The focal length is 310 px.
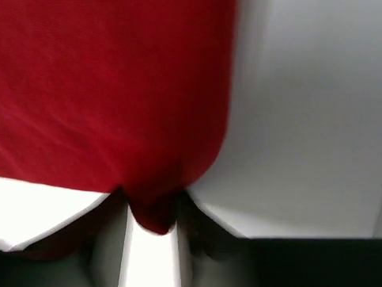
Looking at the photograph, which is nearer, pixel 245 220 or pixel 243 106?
pixel 243 106

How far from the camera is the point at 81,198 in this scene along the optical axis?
163mm

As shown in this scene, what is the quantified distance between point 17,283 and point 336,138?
0.099 meters

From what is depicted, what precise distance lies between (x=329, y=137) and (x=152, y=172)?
64 millimetres

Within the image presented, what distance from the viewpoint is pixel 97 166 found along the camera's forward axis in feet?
0.438

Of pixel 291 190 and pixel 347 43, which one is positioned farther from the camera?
pixel 291 190

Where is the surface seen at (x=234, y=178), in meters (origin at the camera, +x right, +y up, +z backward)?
(0.018, -0.014, -0.131)

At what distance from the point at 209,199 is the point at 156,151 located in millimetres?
43

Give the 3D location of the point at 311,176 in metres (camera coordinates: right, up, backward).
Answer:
(0.044, -0.012, -0.118)

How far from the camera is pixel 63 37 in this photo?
0.093 metres

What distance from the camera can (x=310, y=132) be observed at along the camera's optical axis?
0.107 metres

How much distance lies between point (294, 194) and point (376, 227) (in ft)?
0.105

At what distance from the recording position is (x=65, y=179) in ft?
0.482

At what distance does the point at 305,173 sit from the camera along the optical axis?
11.8 cm

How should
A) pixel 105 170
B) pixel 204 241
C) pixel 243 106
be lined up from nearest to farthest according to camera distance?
pixel 204 241, pixel 243 106, pixel 105 170

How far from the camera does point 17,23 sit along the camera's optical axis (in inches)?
3.69

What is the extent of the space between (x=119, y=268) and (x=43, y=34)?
3.31 inches

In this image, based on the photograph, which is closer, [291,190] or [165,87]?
[165,87]

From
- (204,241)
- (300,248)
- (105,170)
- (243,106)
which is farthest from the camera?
(105,170)

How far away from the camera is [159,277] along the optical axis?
208mm

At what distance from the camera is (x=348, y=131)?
0.336 feet

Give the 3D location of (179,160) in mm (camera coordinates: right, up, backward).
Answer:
(-5, -6, -116)

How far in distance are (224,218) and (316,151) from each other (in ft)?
0.187
